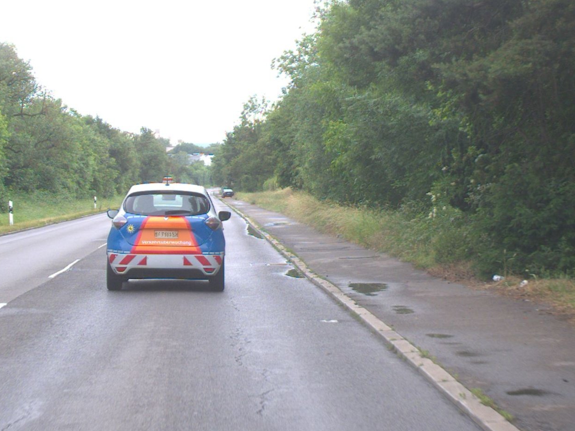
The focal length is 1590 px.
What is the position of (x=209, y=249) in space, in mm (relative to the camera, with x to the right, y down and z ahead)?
(-1070, 466, 21813)

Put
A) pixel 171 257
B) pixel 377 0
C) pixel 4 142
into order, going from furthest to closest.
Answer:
pixel 4 142
pixel 377 0
pixel 171 257

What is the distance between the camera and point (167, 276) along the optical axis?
2170cm

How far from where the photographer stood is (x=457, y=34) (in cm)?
2212

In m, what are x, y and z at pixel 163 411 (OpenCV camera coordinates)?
(-0.82, 1.29, 10.55)

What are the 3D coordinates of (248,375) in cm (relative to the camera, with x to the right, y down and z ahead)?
(-31, 126, 1265)

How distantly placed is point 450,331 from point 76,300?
6.63 meters

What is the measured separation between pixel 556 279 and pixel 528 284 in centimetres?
42

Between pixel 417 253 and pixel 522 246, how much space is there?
24.6 ft

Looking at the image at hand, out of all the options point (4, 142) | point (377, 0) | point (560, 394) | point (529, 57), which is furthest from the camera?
point (4, 142)

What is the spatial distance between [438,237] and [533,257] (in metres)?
7.14

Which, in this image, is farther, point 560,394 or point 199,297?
point 199,297

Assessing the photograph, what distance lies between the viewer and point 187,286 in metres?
21.8

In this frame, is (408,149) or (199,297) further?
(408,149)

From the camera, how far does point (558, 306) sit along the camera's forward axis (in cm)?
1817

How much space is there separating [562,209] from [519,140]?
2850 mm

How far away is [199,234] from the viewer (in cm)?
2184

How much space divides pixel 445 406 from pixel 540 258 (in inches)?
425

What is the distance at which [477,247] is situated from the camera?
23158 millimetres

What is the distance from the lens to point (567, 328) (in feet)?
50.9

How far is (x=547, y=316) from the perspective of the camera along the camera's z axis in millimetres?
16817

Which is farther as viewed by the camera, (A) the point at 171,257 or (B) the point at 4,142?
(B) the point at 4,142

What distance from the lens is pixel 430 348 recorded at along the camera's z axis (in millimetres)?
14302
